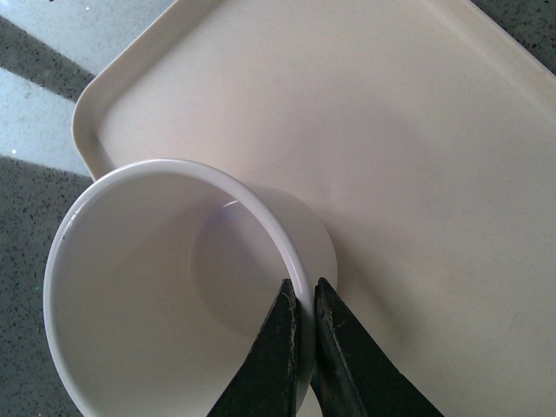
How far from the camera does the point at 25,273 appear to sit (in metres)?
0.225

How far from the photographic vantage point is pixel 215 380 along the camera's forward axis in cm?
14.0

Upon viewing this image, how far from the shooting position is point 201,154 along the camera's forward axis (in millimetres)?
202

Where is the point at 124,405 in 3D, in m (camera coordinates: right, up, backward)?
(-0.049, -0.062, -0.110)

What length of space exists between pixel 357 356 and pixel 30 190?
248mm

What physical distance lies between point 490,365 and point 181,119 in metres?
0.207

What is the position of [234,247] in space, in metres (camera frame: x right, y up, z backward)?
(-0.022, -0.018, -0.180)

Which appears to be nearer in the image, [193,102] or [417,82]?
[417,82]

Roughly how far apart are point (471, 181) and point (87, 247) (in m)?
0.169

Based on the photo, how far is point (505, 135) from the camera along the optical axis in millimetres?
167

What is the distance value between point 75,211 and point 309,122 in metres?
0.126

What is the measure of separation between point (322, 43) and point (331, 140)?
0.056 meters

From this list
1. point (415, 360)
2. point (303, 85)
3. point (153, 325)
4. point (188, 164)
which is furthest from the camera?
point (303, 85)

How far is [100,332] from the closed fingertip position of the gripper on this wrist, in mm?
76

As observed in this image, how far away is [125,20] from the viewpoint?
228mm

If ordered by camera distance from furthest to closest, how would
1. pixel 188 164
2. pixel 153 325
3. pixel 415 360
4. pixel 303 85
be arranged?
pixel 303 85 > pixel 415 360 > pixel 153 325 > pixel 188 164

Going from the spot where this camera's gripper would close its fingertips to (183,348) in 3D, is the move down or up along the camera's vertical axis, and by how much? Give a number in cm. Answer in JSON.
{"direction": "down", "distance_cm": 3.6}

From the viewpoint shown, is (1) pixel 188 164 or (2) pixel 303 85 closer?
(1) pixel 188 164

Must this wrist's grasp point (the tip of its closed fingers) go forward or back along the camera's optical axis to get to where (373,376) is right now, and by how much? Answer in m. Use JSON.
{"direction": "back", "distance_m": 0.036}

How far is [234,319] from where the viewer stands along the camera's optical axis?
17.9cm

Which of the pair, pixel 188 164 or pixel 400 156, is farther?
pixel 400 156

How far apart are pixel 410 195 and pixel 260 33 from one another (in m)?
0.127

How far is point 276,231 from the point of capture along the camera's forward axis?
0.087 metres

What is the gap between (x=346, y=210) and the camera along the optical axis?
18.0 centimetres

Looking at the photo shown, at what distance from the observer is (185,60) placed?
212 mm

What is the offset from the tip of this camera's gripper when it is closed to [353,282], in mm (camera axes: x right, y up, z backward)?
(30, -13, -75)

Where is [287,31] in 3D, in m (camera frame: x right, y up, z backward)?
(0.005, 0.105, -0.199)
